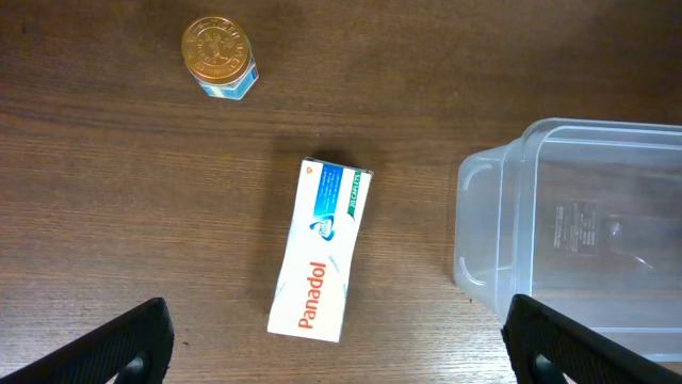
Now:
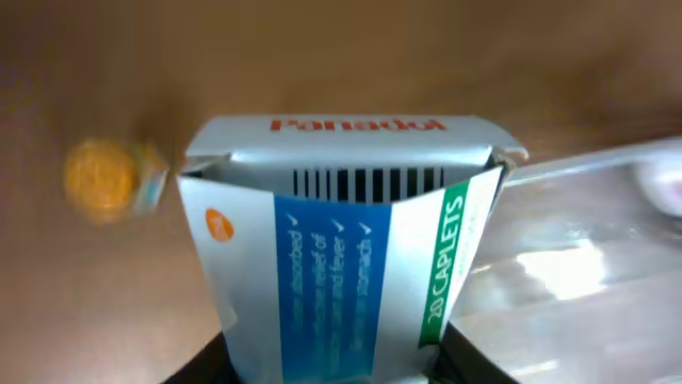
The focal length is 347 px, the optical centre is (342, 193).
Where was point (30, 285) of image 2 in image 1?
[91, 154]
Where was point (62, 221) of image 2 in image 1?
[142, 99]
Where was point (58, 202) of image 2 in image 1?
[144, 79]
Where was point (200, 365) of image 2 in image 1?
on the gripper
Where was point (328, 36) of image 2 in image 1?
[433, 0]
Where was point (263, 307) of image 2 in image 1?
moved
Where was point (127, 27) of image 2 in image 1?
out of view
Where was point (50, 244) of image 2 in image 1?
[124, 119]
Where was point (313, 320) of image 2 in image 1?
moved
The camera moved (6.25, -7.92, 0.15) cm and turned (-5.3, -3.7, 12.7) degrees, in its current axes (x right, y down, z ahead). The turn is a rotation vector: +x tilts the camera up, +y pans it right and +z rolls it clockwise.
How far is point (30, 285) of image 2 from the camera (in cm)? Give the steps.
Match in image 1: (91, 154)
Lens distortion: small
Without the rotation = (91, 154) rotated by (5.3, 3.7, -12.7) degrees = (116, 176)
Parallax in y = 176 - 285 = -109 px
Pixels from centre = 176 - 193 = -17 px
Depth = (focal length * move down - pixels from centre * move ahead) / parallax = (347 * (-7.92) - (-17) * 0.15) / (-109) = (-2748.24 - (-2.55)) / (-109) = -2745.69 / (-109) = 25.2 cm
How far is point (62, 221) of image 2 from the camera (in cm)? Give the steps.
Match in image 1: (142, 99)
Lens distortion: small
Without the rotation = (142, 99) rotated by (5.3, 3.7, -12.7) degrees = (148, 112)
Parallax in y = 112 - 221 = -109 px
Pixels from centre = 112 - 193 = -81 px
Depth = (focal length * move down - pixels from centre * move ahead) / parallax = (347 * (-7.92) - (-81) * 0.15) / (-109) = (-2748.24 - (-12.15)) / (-109) = -2736.09 / (-109) = 25.1 cm
